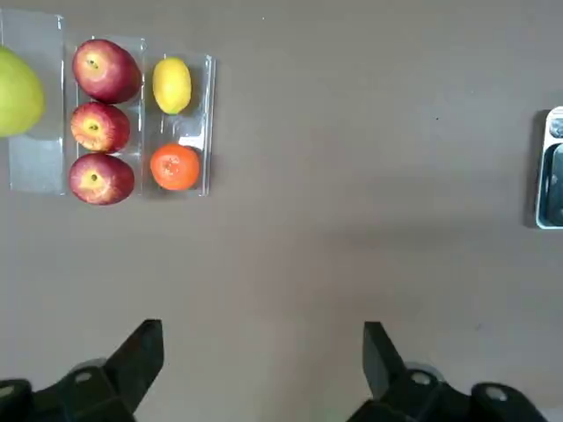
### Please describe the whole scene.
Several pieces of fruit, including three red apples, a lemon, an orange citrus fruit and a large yellow-green fruit, sit in clear plastic trays at the upper left of a plain grey surface. Two black robot gripper parts reach in from the bottom, and a shiny tray-like object is partly visible at the right edge.

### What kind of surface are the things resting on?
A plain, smooth grey surface

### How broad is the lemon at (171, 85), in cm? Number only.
5.9

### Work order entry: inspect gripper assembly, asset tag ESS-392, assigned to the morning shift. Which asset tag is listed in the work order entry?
ESS-392

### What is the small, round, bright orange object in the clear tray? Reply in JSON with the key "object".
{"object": "orange citrus fruit, such as a mandarin"}

